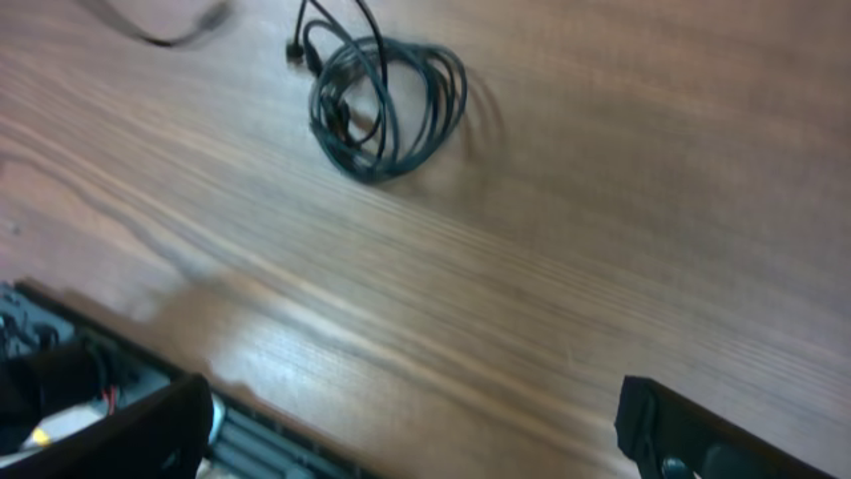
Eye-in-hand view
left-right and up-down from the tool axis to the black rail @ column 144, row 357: Left: 26.7 cm / down: 20.2 cm.
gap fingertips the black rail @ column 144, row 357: 41.8 cm.
